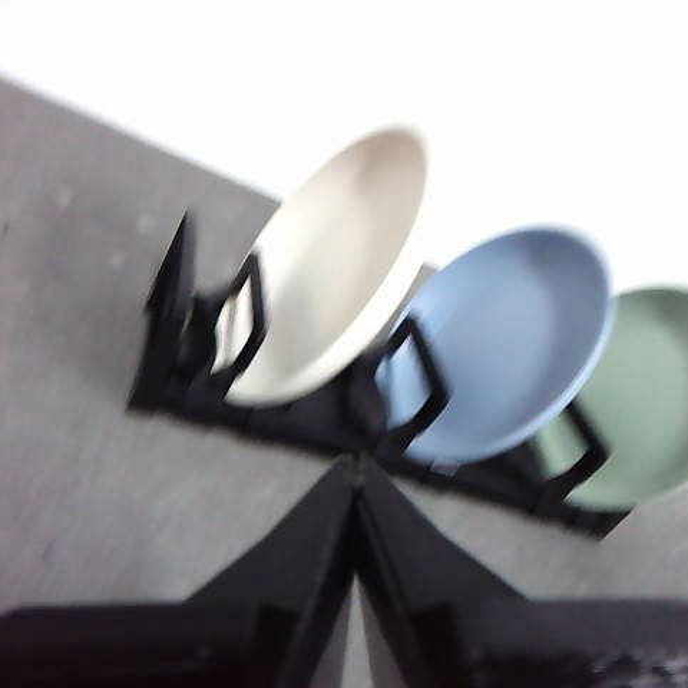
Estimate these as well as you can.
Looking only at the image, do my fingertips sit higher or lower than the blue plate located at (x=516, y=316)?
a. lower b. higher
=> a
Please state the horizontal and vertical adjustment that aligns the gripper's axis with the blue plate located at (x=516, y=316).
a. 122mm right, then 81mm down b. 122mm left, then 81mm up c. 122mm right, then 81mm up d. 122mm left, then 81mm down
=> a
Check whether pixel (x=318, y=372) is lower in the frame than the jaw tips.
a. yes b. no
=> b
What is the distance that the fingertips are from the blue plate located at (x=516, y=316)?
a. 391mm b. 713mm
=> a
